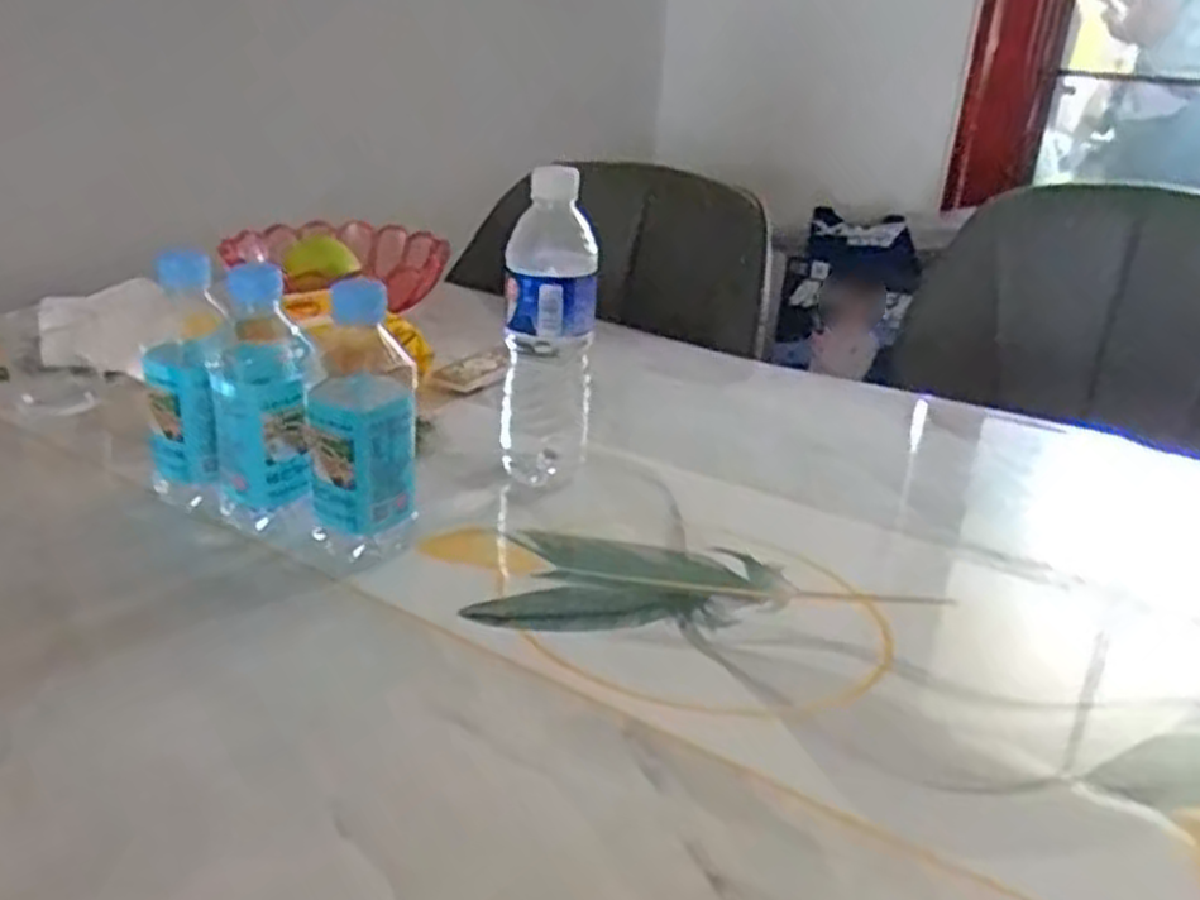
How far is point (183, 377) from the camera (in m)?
0.666
